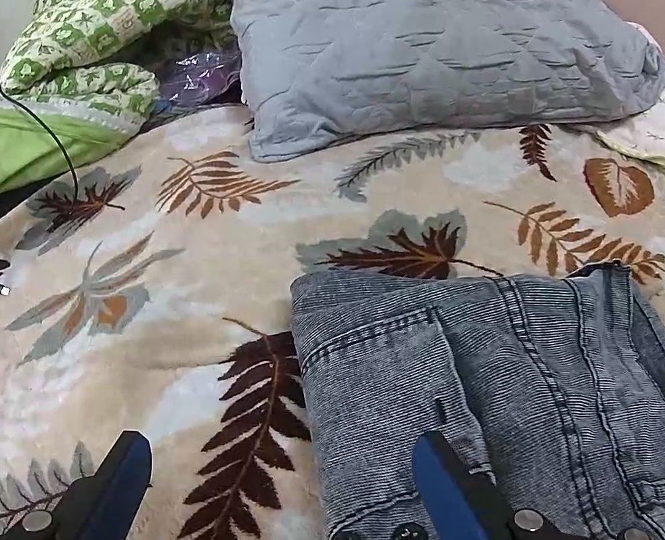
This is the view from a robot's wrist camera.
lens-to-spot at pixel (215, 478) distance ... 192mm
depth of the spot at pixel (246, 508) ... 179mm
camera range to the spot at pixel (32, 293) ... 332mm
proximity winner the spot at pixel (440, 482) vs the spot at pixel (106, 126) ... the spot at pixel (440, 482)
more distant of the spot at pixel (433, 58) / the spot at pixel (389, 336) ... the spot at pixel (433, 58)
distance between the spot at pixel (433, 58) and the spot at pixel (215, 478) ... 485mm
